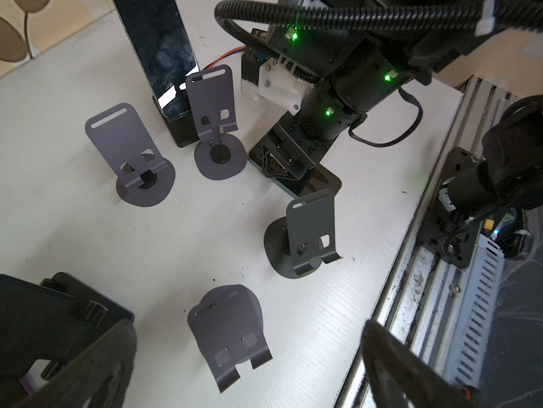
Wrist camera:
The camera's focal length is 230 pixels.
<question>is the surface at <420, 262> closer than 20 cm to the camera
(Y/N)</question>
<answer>N</answer>
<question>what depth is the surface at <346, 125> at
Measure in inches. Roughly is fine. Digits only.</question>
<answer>10</answer>
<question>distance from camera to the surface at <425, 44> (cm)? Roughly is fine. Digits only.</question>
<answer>16</answer>
